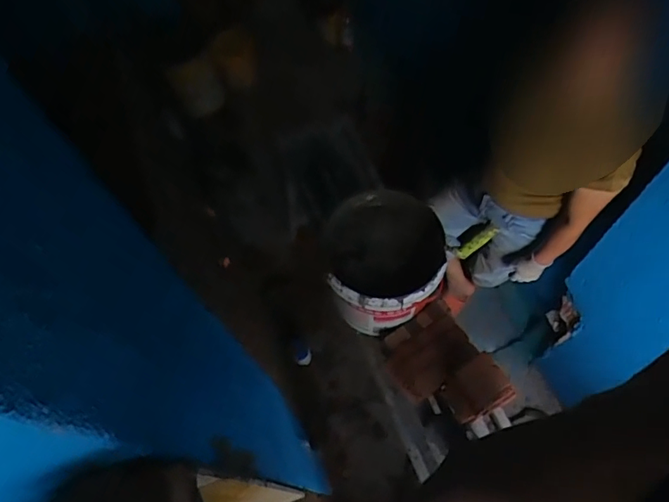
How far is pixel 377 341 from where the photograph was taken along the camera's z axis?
1494 millimetres

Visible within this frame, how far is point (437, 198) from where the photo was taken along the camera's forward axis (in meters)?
1.800

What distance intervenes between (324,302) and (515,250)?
759 mm

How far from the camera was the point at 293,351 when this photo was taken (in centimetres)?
214.7

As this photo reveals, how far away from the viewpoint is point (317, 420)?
2110mm

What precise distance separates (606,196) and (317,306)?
3.648 ft

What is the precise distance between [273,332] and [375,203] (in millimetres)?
976

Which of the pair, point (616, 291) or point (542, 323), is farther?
point (542, 323)

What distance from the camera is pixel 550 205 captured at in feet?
4.917

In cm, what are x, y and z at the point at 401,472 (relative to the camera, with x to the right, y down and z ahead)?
(26.1, 86.4, 194.2)

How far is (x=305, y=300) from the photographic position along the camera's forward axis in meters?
2.003

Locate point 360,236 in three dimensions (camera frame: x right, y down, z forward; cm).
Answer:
(6.8, -3.8, 131.5)

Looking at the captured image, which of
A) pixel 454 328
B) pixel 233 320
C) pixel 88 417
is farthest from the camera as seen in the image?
pixel 233 320

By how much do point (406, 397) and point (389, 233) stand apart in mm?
436

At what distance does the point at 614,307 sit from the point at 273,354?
130.2cm

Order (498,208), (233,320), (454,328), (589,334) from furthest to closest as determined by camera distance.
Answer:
(233,320)
(589,334)
(498,208)
(454,328)

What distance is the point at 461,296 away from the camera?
2.211 meters

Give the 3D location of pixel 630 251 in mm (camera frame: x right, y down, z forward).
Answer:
(886, 1, 1490)

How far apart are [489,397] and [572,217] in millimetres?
633

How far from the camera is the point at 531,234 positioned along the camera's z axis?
1.613 meters

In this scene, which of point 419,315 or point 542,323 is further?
point 542,323

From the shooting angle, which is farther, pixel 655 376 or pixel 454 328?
pixel 454 328

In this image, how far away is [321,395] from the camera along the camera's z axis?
7.073 ft
